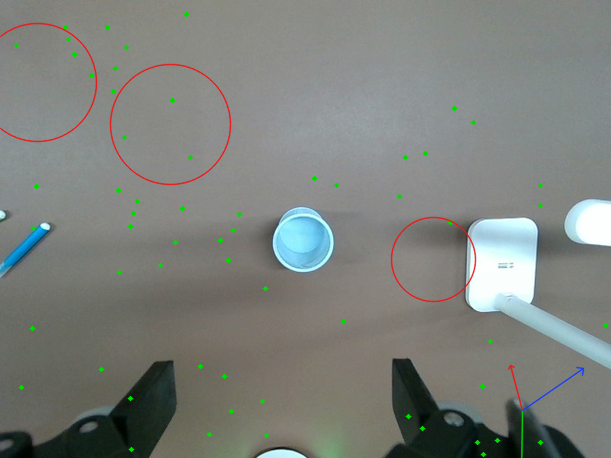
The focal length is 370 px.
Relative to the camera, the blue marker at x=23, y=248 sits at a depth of 620 mm.
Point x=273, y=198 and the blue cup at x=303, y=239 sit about 88 mm from each other.
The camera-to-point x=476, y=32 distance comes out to 601 mm.
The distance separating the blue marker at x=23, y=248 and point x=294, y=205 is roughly 464 mm.
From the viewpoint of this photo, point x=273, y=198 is 633 mm away.
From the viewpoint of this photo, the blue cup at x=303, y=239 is 636 mm away.
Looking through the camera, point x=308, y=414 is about 698 mm away.
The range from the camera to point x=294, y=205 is 636 mm.
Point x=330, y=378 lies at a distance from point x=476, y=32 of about 652 mm.
